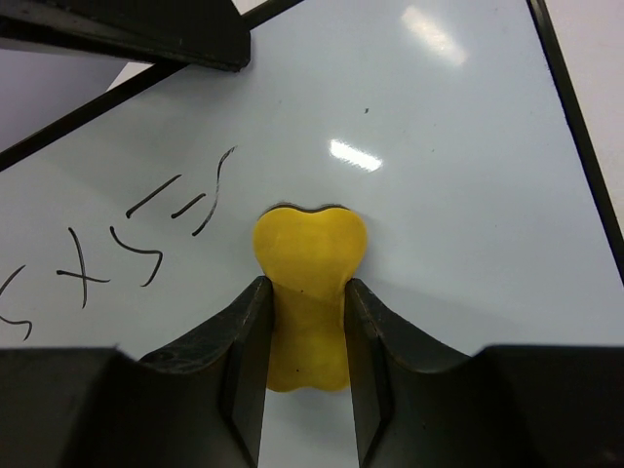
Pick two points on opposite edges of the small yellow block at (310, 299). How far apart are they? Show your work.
True size ≈ 6.6 cm
Opposite edges: (310, 211), (310, 387)
Size in pixels = 387 - 211 = 176 px
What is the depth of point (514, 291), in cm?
15.5
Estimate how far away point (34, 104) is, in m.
0.377
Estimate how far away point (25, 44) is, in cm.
11.3
